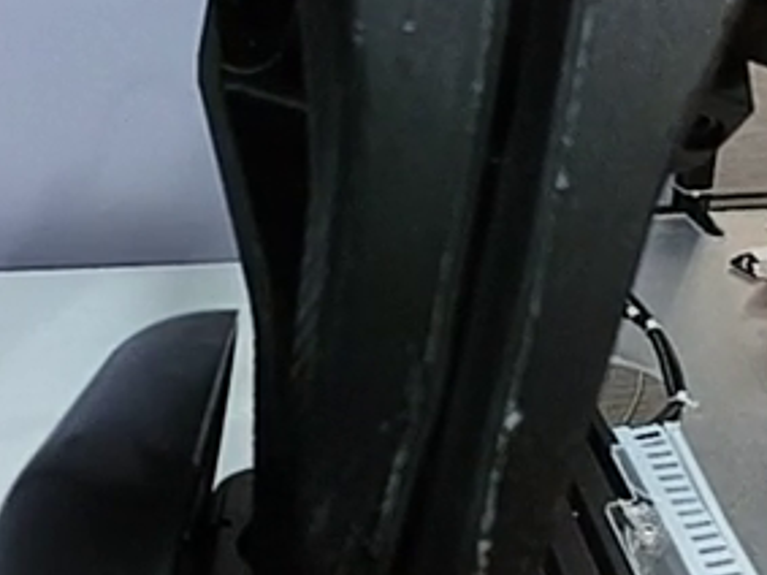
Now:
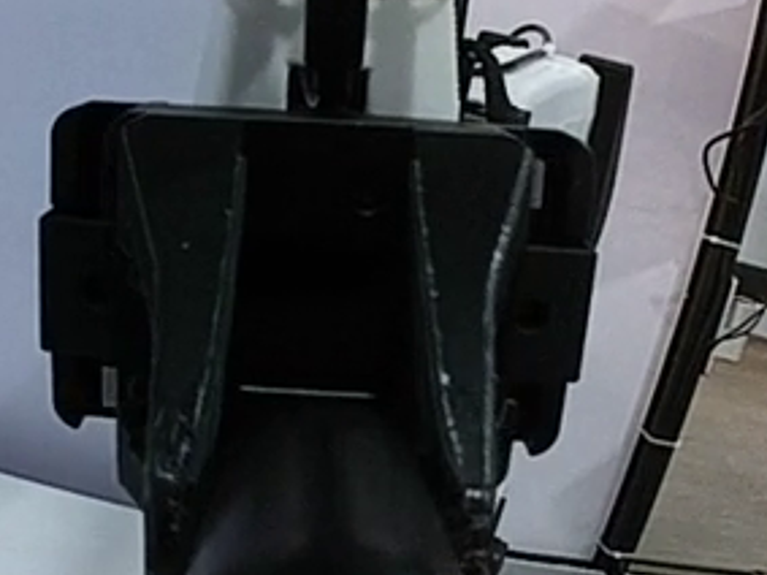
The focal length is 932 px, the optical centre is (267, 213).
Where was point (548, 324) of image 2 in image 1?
moved
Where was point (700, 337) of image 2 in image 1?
out of view
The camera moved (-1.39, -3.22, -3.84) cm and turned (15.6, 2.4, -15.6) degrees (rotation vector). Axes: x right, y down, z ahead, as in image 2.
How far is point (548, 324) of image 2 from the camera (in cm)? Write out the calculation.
Same point in image 1: it moved, so can't triangulate
Depth ≈ 17.4 cm
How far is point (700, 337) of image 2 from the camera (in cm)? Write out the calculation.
Same point in image 1: out of view, so can't triangulate
Depth ≈ 81.9 cm
